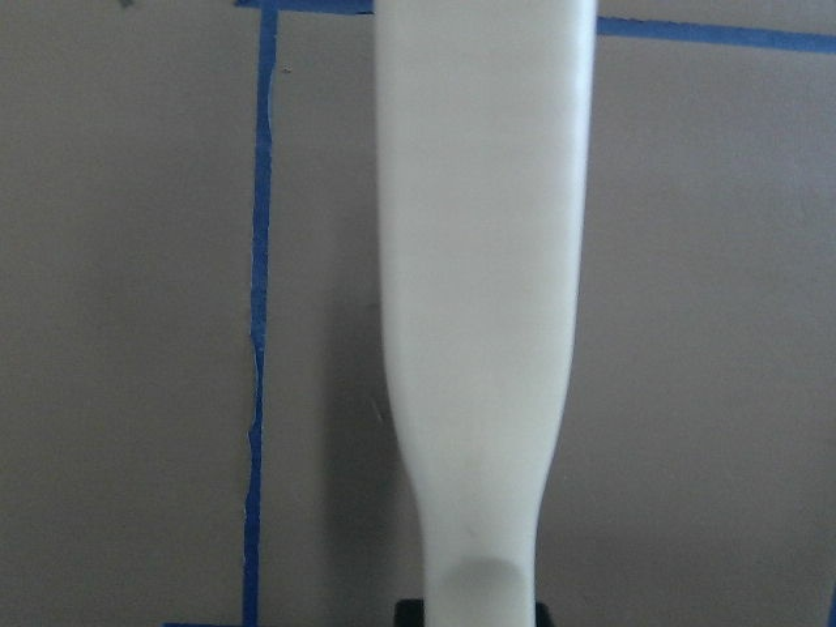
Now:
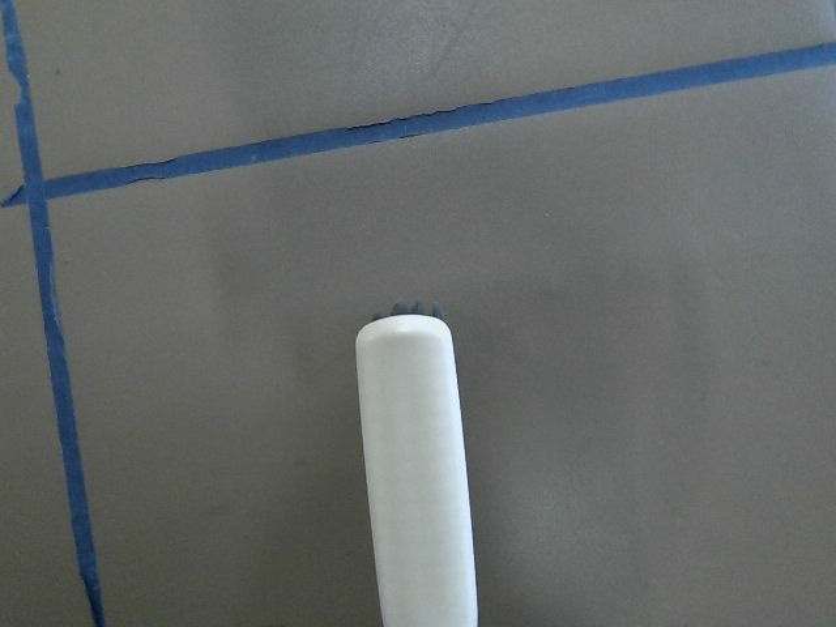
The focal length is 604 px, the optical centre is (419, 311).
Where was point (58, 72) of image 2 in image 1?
out of view
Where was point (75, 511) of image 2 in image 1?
[255, 285]
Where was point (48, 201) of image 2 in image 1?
[280, 12]
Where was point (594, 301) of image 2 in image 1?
[708, 206]
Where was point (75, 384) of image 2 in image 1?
[275, 180]
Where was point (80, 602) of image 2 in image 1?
[246, 359]
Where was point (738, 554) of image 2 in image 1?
[751, 413]
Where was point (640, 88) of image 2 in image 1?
[793, 42]
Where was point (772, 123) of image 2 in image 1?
out of view
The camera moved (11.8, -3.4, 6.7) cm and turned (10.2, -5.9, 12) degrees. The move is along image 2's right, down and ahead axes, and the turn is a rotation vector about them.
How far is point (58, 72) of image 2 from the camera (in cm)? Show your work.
In image 1: out of view, so can't triangulate
Depth by eye ≈ 30.5 cm
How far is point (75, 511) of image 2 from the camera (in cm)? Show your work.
In image 1: (255, 285)
Lens distortion: small
Without the rotation = (255, 285) rotated by (-10.2, 5.9, -12) degrees = (328, 420)
Shift in x = 328 - 75 = 253 px
Pixels from centre = 328 - 419 = -91 px
Depth = (focal length * move right - pixels from centre * move ahead) / shift = (604 * 11.8 - (-91) * 6.7) / 253 = (7127.2 - (-609.7)) / 253 = 7736.9 / 253 = 30.6 cm
